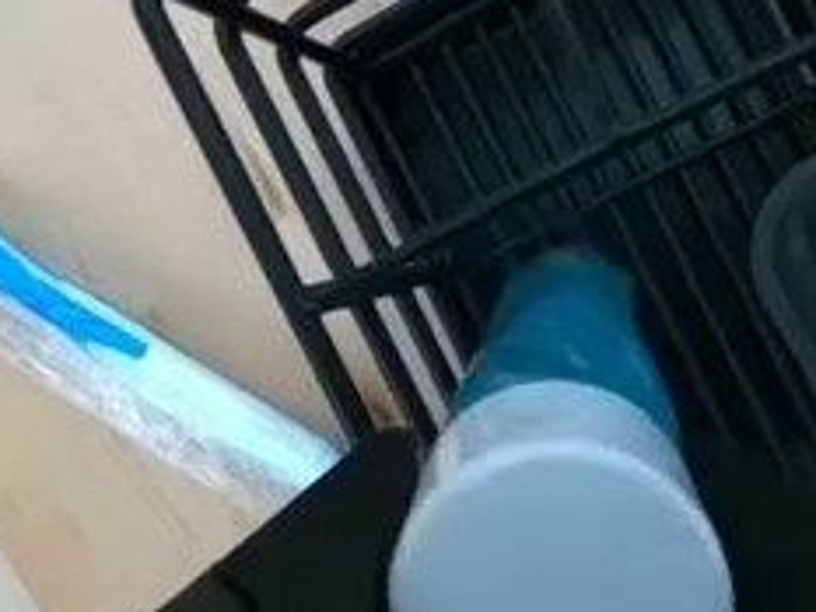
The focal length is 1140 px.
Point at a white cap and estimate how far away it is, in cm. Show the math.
Position in the image: (558, 540)
Edge pixels: (390, 575), (730, 575)
Apparent size = 730 - 390 = 340 px
Real size ~ 2.2 cm
Distance = focal length * real size / apparent size = 1140 * 2.2 / 340 = 7.4 cm
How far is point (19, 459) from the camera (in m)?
0.223
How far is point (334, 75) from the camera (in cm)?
20.4
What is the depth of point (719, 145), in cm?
19.3
